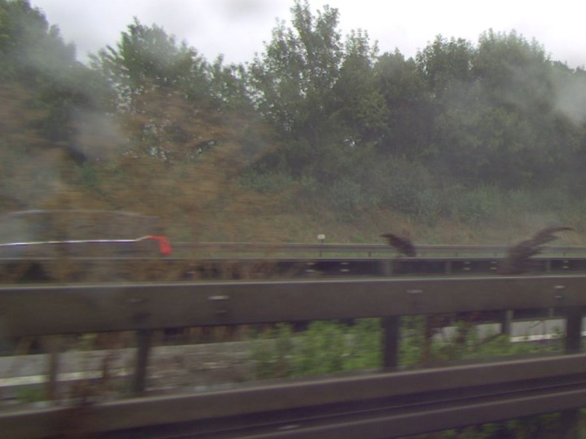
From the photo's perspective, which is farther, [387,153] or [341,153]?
[387,153]

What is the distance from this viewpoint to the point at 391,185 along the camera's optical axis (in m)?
31.7

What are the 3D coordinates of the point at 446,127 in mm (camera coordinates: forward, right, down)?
(34033, 8101, -4710)

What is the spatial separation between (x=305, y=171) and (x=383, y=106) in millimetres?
6183

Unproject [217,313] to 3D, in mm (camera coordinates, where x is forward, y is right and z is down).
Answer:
(3009, -320, 399)

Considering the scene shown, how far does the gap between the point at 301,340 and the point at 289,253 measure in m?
1.13

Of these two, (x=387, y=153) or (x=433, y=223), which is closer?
(x=433, y=223)

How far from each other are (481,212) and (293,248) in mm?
30033

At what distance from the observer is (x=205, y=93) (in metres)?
31.3

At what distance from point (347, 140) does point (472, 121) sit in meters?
7.23

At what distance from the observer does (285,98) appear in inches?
1224

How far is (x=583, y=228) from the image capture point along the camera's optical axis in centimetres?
3453

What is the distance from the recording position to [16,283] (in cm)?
402

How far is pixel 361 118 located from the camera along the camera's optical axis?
3354 cm

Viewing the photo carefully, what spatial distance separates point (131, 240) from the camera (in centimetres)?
399

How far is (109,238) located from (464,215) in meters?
29.9

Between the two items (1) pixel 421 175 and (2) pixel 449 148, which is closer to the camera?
(1) pixel 421 175

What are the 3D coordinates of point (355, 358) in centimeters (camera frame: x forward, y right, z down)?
(501, 48, 102)

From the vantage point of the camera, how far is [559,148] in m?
35.9

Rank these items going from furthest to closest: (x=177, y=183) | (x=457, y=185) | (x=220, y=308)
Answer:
(x=457, y=185) > (x=177, y=183) > (x=220, y=308)

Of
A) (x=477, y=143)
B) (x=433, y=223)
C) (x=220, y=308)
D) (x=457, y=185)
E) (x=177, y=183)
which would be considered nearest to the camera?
(x=220, y=308)

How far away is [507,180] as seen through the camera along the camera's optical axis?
37570 mm

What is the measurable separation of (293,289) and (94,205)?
4.53 ft
